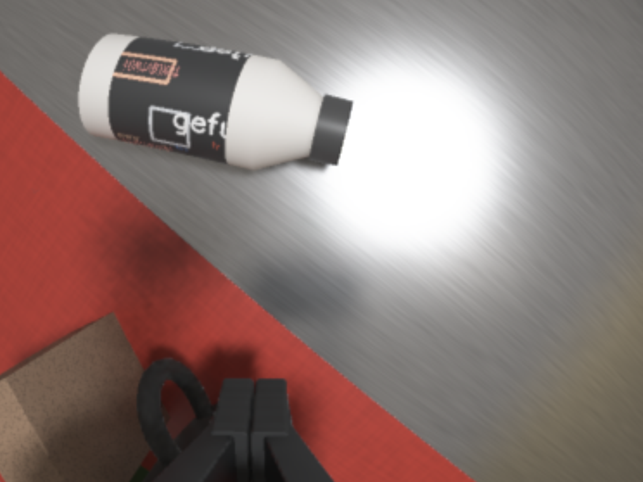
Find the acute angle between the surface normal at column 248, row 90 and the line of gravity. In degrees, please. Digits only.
12

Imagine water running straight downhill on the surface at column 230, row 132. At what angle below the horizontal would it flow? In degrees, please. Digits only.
30

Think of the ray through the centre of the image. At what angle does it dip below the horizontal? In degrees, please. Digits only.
84

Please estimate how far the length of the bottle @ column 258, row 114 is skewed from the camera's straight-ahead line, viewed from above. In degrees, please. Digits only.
75

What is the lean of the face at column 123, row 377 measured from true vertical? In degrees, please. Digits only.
0

